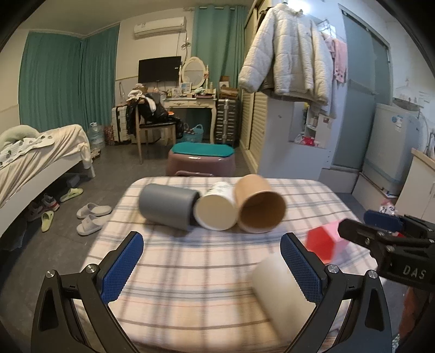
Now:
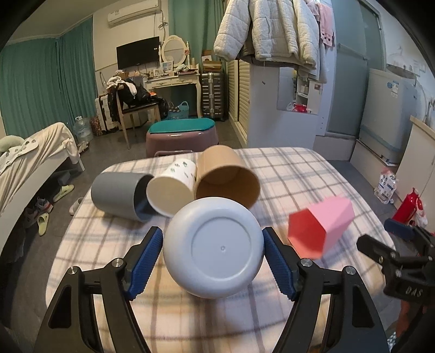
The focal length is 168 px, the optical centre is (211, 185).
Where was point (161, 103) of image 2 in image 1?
[178, 124]
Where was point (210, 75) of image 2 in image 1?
[226, 101]
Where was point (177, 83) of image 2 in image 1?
[194, 105]
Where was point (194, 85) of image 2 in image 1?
[210, 109]
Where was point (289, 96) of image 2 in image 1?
[298, 128]
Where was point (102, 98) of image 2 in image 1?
[119, 109]
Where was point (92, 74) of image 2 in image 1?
[111, 83]
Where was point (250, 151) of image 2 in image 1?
[271, 181]
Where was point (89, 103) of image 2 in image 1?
[104, 111]
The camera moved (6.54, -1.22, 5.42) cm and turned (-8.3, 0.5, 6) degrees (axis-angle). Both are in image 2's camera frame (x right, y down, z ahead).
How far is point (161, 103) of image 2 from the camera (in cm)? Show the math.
Match in image 1: (178, 124)
Lens distortion: too large to triangulate
Depth by eye ≈ 150.4 cm
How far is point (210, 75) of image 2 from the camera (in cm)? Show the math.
Match in image 1: (226, 101)
Lens distortion: too large to triangulate
Depth by eye ≈ 180.4 cm
